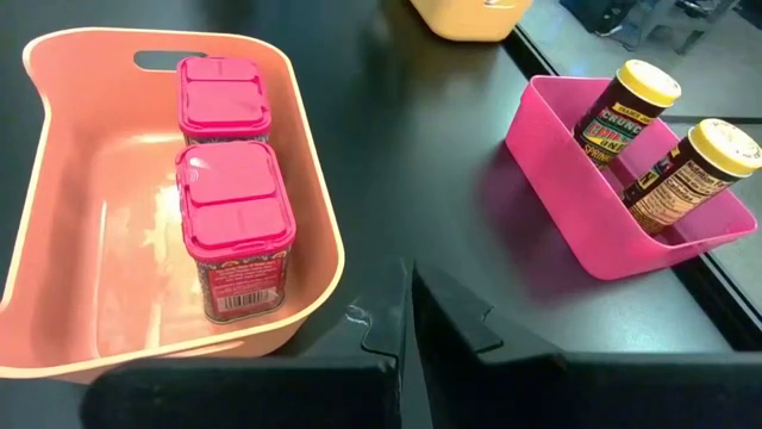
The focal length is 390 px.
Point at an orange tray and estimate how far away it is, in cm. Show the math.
Pixel: (101, 308)
Edges: (26, 202), (333, 216)
Apparent size = √((333 − 26)² + (216 − 202)²) = 307 px
Real size ≈ 15.0 cm
Distance = focal length × real size / apparent size = 390 × 15.0 / 307 = 19.1 cm
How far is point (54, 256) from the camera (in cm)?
19.7
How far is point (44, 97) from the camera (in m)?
0.217
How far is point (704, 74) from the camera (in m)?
2.806
